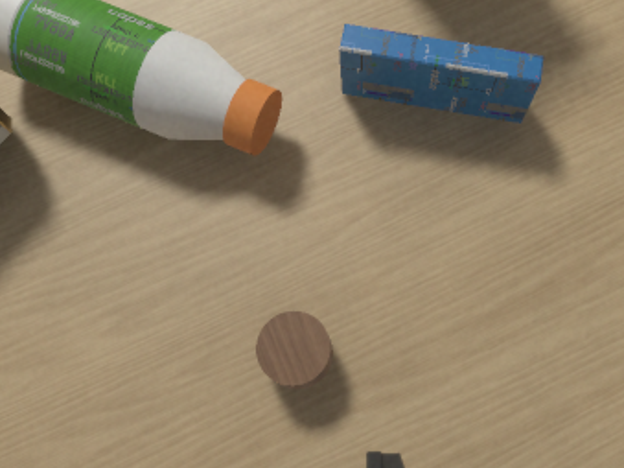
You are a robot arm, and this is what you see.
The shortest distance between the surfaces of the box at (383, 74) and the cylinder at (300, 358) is 0.107 m.
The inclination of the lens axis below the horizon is 74°.
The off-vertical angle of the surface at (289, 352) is 90°.
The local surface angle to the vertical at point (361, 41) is 89°.
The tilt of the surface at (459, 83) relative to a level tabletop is 90°.
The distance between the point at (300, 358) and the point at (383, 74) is 0.126 m.
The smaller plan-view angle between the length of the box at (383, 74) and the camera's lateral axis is 11°.
